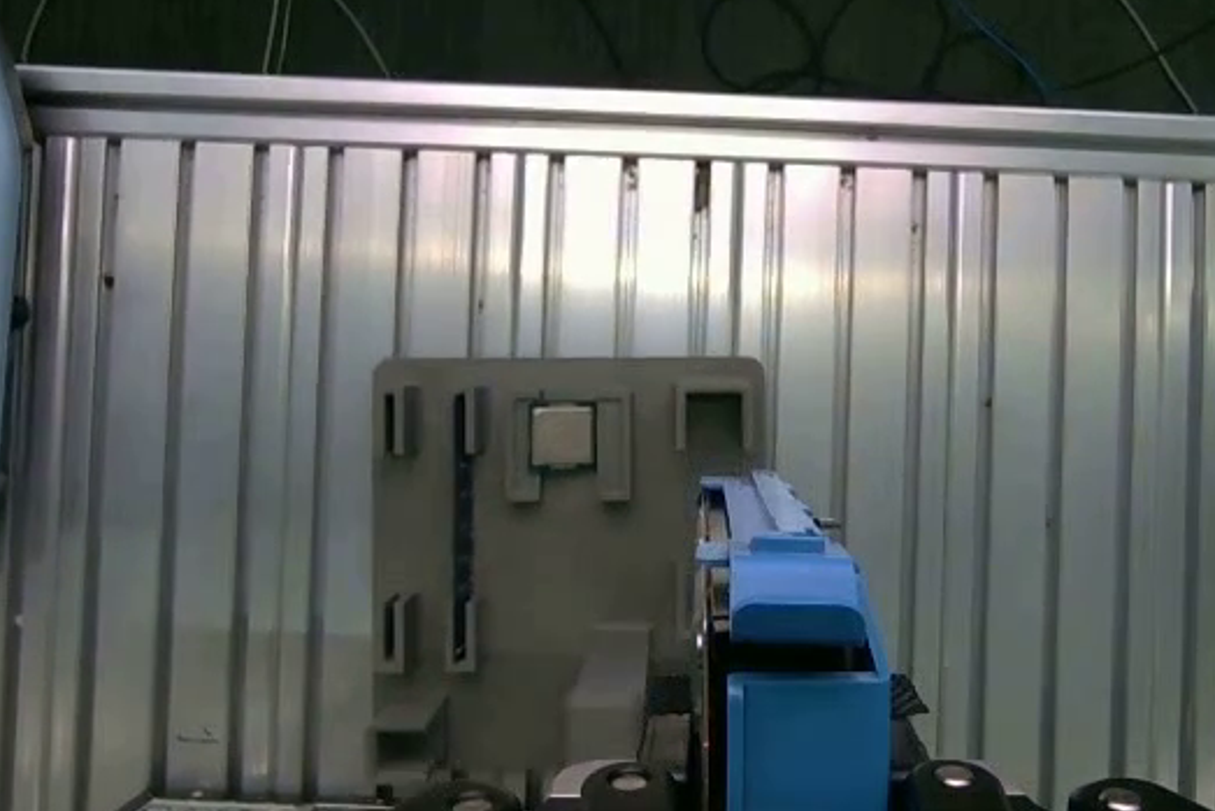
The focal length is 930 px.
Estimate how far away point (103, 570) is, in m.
0.489
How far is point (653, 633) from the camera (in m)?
0.490
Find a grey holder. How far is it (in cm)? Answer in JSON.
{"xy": [442, 561], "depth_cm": 48.5}
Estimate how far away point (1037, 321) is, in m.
0.512
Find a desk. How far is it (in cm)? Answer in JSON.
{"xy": [1139, 491], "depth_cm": 51.1}
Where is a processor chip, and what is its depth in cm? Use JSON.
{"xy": [558, 435], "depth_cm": 48.1}
